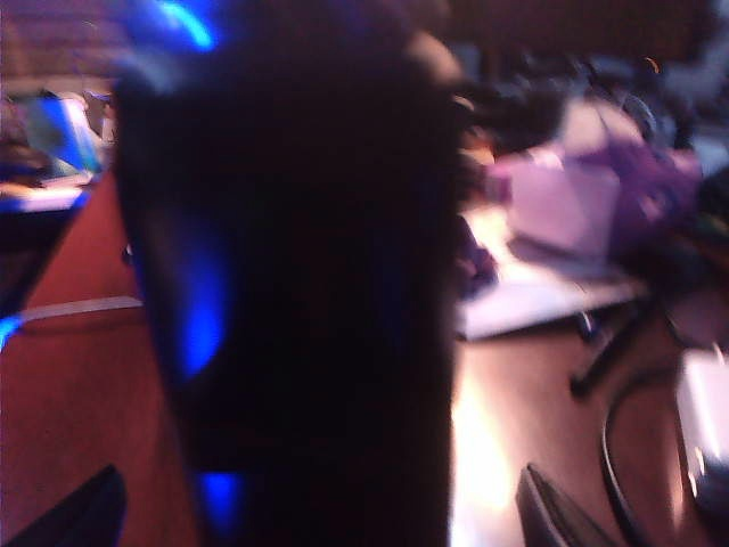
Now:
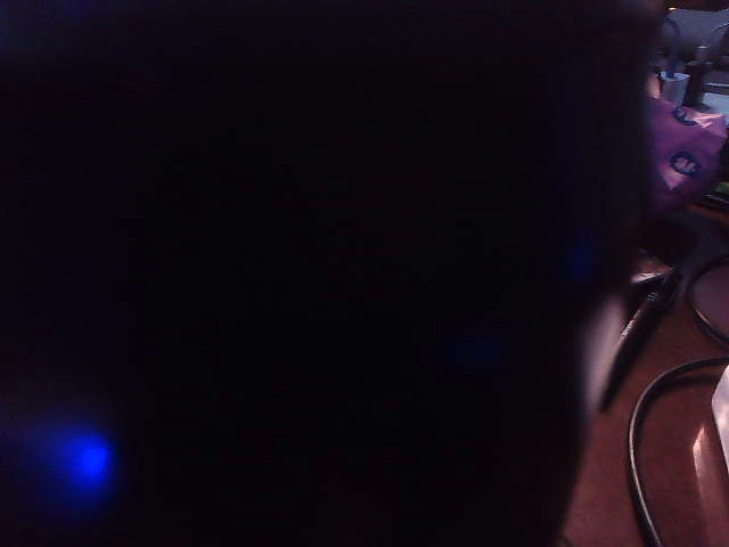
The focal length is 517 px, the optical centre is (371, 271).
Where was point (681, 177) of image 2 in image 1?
[658, 208]
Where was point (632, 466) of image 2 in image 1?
[603, 443]
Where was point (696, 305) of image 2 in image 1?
[671, 316]
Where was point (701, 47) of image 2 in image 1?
[689, 99]
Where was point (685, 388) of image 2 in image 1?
[655, 386]
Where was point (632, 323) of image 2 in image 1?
[612, 332]
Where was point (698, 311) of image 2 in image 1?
[672, 320]
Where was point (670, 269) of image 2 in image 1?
[652, 292]
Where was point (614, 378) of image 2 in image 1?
[593, 377]
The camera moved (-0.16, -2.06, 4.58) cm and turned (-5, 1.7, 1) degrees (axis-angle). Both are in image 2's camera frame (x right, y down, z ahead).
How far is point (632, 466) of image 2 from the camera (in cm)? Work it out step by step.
In image 1: (603, 443)
Lens distortion: small
Corrected for the turn = (603, 443) rotated by (5, -1.7, -1) degrees = (582, 389)
Shift in y = 389 - 466 = -77 px
Pixels from centre = 389 - 271 = 118 px
Depth = (focal length · move down - pixels from centre · move ahead) / shift = (517 · (-2.06) - 118 · 4.58) / (-77) = (-1065.02 - 540.44) / (-77) = -1605.46 / (-77) = 20.9 cm
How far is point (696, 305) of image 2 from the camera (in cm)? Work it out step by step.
In image 1: (671, 316)
Lens distortion: small
Corrected for the turn = (671, 316) rotated by (5, -1.7, -1) degrees = (650, 265)
Shift in x = 650 - 696 = -46 px
Pixels from centre = 650 - 371 = 279 px
Depth = (focal length · move right - pixels from centre · move ahead) / shift = (517 · (-0.16) - 279 · 4.58) / (-46) = (-82.72 - 1277.82) / (-46) = -1360.54 / (-46) = 29.6 cm
